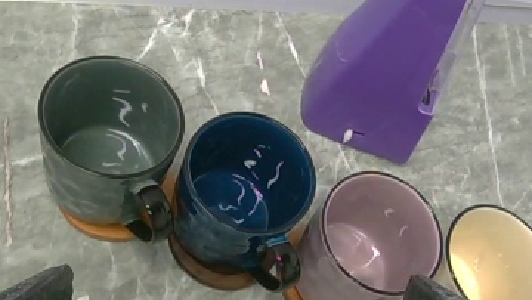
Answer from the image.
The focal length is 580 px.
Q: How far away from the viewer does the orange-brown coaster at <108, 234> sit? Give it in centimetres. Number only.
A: 42
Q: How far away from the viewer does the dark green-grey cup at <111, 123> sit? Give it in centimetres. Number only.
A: 43
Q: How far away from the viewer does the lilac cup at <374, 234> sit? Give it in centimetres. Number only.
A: 45
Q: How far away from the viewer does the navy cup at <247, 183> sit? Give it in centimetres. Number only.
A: 44
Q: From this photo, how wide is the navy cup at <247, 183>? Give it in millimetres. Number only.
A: 86
